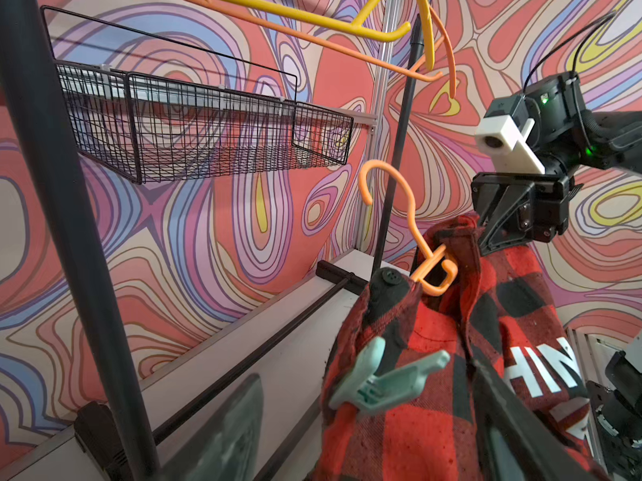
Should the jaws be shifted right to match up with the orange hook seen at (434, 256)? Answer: yes
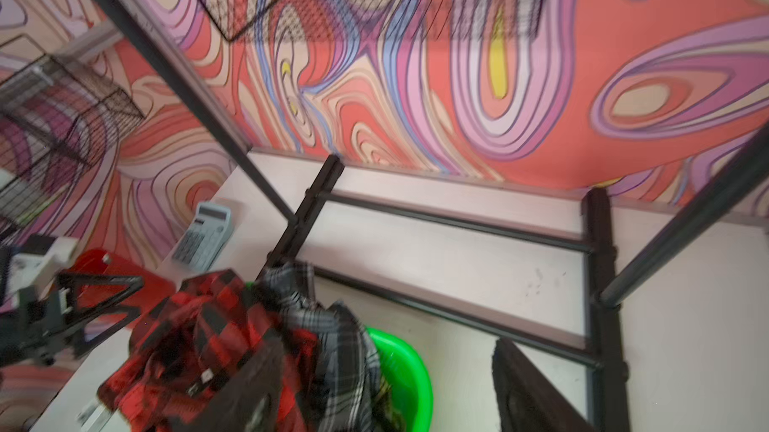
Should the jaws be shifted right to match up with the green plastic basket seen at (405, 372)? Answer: yes
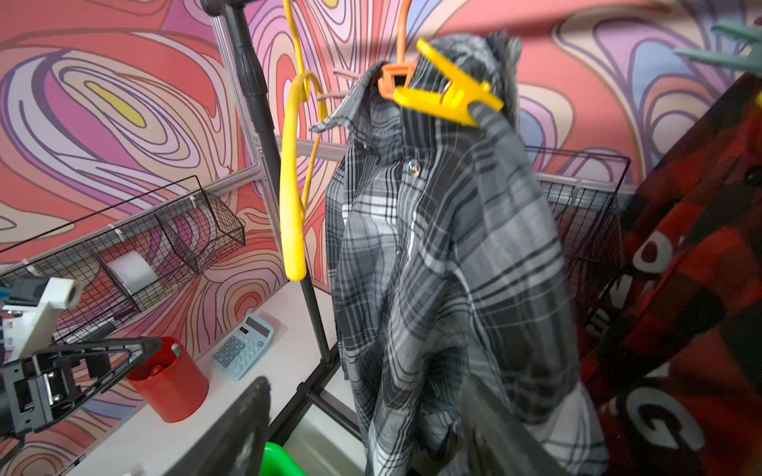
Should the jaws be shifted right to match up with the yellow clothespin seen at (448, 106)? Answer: yes
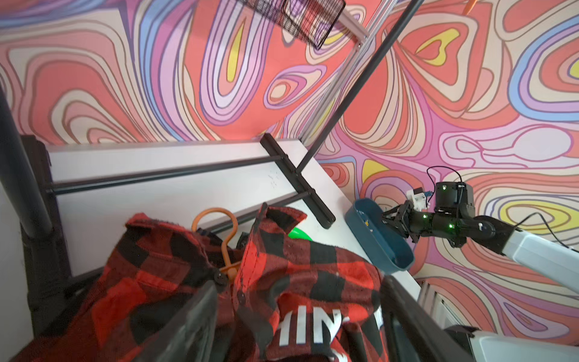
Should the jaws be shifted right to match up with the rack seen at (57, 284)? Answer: no
